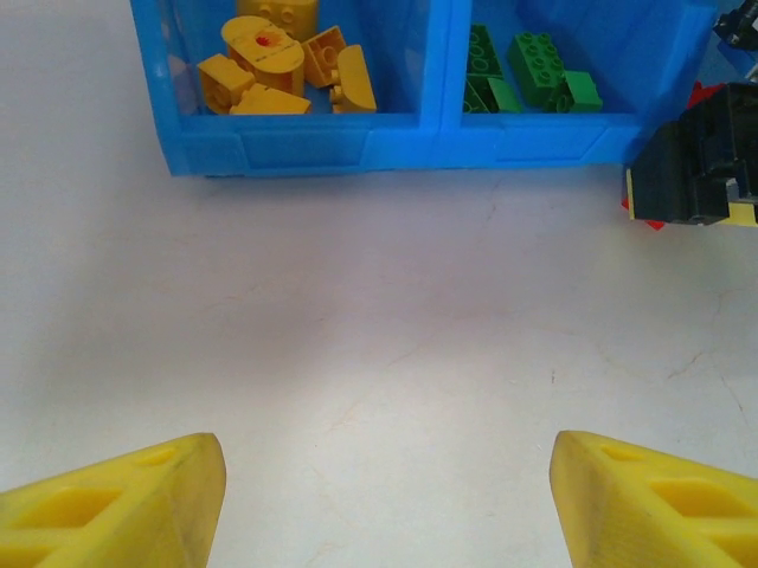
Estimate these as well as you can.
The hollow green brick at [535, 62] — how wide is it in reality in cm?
Roughly 3.5 centimetres
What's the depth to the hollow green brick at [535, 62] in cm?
Roughly 35.8 centimetres
